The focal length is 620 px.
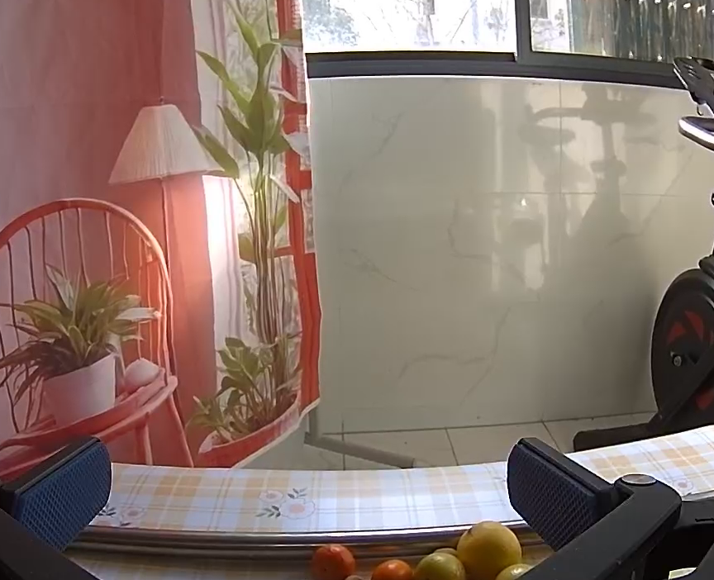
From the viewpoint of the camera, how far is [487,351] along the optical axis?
65.84 inches

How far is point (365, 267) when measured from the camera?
1.58 metres

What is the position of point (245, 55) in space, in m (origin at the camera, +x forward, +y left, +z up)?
(1.123, 0.209, 0.453)

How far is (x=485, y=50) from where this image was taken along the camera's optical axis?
1.59 m

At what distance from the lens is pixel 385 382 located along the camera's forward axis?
5.447 feet

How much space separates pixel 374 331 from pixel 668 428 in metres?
0.83

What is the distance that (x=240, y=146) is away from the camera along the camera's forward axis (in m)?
1.14

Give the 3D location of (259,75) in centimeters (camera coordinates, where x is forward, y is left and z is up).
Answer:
(117.2, 19.0, 42.7)

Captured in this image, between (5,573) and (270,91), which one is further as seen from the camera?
(270,91)

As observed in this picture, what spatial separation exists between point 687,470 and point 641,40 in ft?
4.82

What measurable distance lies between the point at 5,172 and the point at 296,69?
74.5 cm

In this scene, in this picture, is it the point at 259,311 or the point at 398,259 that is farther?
the point at 398,259

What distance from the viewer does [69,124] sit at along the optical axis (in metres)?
0.78

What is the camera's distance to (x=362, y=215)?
1.55 metres

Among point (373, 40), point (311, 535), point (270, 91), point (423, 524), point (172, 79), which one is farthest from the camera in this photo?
point (373, 40)

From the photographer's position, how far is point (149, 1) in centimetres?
88.0

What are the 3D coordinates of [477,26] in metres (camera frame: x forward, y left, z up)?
(1.569, -0.338, 0.720)

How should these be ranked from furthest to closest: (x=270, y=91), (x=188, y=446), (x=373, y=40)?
(x=373, y=40)
(x=270, y=91)
(x=188, y=446)

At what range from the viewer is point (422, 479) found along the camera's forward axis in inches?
27.03

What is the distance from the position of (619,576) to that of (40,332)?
84.8 centimetres

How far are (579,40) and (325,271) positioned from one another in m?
1.01

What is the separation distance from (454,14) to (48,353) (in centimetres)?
133.6

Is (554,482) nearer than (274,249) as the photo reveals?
Yes
